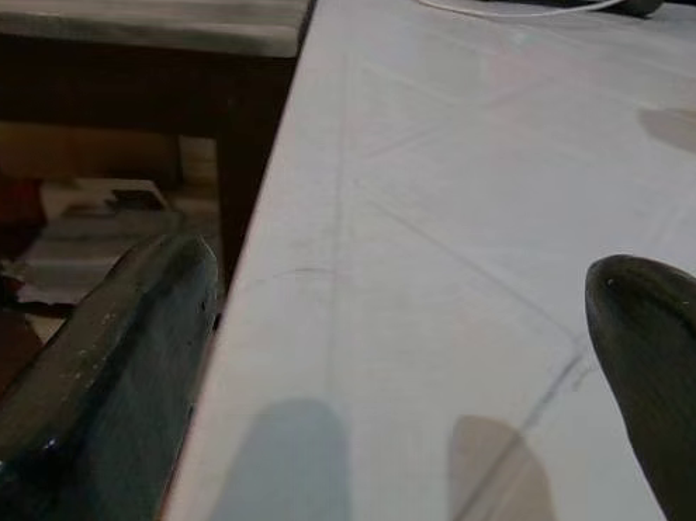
Looking through the camera, pixel (452, 396) is about 14 centimeters away.
The distance from the camera to pixel (146, 297) is 8 centimeters.
Between pixel (144, 176) and pixel (603, 166), the distance is 90 centimeters.
Pixel (603, 166) sits 26 centimeters from the camera.
Out of pixel (137, 216) and pixel (180, 18), the one further from the camera is pixel (137, 216).
Going straight from pixel (452, 396) to pixel (557, 301) covers 5 centimeters.
The z-distance from the camera to pixel (144, 176) is 101 centimeters.
The distance from pixel (137, 216) to pixel (180, 18) is 65 centimeters.
